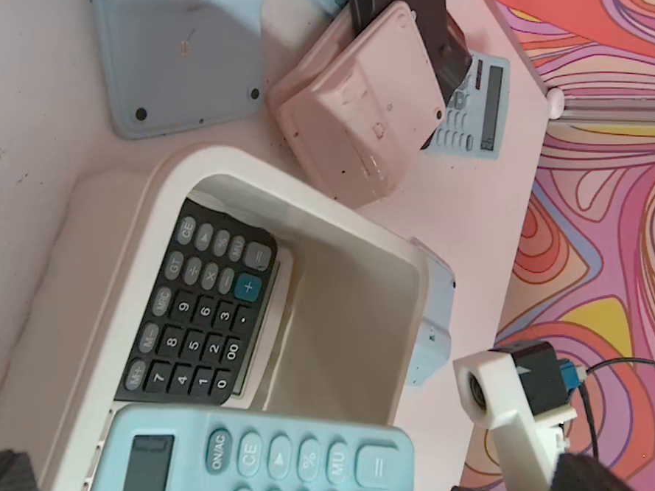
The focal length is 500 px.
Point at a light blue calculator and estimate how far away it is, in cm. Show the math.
Location: (471, 126)
Edges: (462, 155), (486, 55)
Apparent span = √((486 - 462)² + (155 - 55)²) = 103 px
Real span ≈ 11.8 cm
Distance from the camera = focal length · real span / apparent span = 500 · 11.8 / 103 = 57.3 cm
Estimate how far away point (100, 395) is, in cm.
18.0
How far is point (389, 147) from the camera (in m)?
0.414
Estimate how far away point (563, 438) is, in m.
0.253
